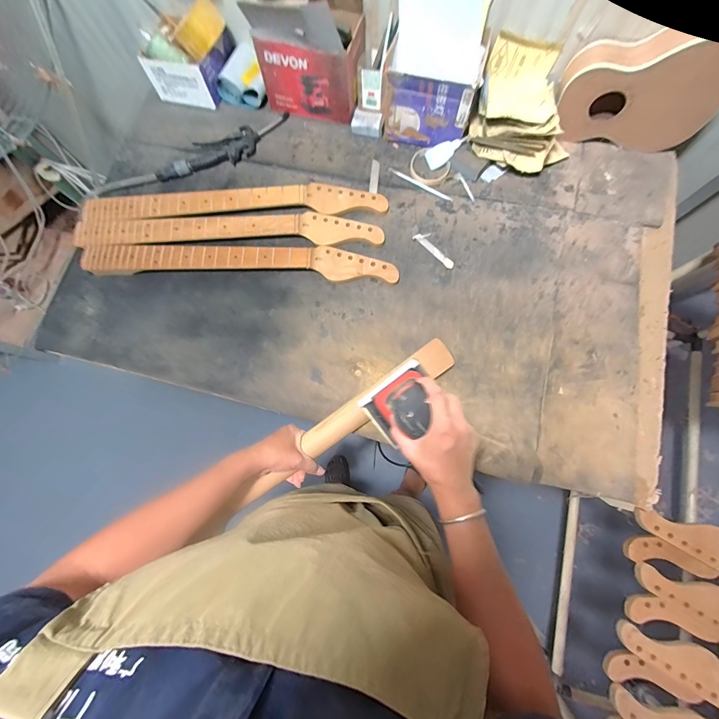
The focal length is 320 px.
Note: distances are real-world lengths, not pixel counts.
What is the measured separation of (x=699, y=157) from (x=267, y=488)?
44.89 inches

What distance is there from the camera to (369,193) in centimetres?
68.9

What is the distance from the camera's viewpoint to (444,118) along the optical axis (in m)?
0.640

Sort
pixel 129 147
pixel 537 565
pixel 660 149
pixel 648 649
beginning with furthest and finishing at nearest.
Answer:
1. pixel 537 565
2. pixel 129 147
3. pixel 660 149
4. pixel 648 649

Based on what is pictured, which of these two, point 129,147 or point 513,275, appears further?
point 129,147

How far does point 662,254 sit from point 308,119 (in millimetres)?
803

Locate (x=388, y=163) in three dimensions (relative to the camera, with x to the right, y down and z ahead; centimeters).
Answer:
(6.4, -43.5, 71.9)

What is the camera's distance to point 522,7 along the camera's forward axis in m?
0.582

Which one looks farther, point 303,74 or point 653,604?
point 303,74

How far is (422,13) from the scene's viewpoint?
23.92 inches

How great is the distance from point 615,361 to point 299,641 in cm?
66.5

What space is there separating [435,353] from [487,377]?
4.34 inches

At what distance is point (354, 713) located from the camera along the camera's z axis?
0.163 meters

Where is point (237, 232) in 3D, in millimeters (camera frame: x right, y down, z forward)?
(-252, -262, 671)

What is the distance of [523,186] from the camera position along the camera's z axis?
68.8 centimetres

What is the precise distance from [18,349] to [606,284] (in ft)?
6.389

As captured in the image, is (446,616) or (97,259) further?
(97,259)

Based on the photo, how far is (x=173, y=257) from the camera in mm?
665

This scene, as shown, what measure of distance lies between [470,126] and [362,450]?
3.702ft

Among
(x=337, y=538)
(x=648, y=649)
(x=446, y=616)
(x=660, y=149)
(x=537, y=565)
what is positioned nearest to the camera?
(x=446, y=616)

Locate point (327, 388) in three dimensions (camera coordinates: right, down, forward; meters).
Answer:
(-0.061, 0.055, 0.621)

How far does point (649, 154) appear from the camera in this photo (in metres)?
0.681

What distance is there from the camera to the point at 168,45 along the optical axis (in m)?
0.688
